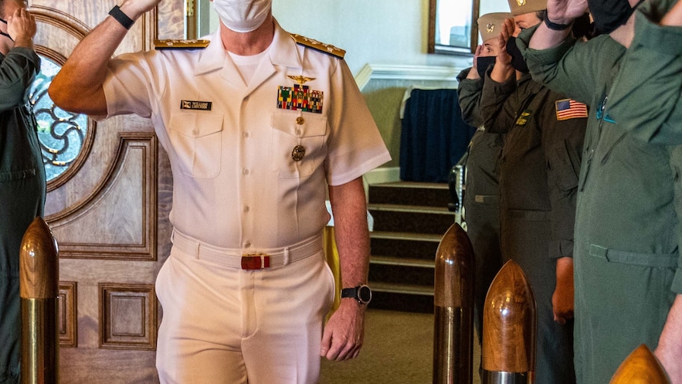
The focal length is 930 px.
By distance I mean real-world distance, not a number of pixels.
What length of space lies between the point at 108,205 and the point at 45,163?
0.41 meters

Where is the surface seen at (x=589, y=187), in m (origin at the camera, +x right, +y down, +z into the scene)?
(0.57, -0.01, 2.13)

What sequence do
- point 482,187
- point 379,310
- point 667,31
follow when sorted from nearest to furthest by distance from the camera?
point 667,31, point 482,187, point 379,310

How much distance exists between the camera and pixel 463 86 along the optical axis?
401 cm

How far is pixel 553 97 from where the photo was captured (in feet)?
10.4

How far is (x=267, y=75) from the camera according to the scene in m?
2.09

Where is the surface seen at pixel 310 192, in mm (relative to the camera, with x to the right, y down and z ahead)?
(-70, 0, 2093)

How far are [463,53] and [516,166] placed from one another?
622cm

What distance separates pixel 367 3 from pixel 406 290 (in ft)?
9.89

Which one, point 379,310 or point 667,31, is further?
point 379,310

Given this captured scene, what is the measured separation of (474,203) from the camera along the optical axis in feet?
12.6

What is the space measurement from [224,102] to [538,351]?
1.59m

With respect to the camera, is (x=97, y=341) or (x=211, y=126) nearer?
(x=211, y=126)

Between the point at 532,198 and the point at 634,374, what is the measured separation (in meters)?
2.68

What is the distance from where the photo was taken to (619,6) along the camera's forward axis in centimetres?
217

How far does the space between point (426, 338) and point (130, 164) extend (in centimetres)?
230

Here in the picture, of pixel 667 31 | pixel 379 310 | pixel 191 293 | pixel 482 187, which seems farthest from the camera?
pixel 379 310

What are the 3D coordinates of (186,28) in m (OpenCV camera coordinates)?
(-0.68, -0.72, 4.06)

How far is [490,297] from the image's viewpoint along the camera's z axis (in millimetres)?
790

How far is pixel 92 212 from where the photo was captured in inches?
163

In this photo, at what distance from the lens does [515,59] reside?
8.90 ft

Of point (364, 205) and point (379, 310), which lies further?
point (379, 310)

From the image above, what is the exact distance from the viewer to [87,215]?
4.15 metres
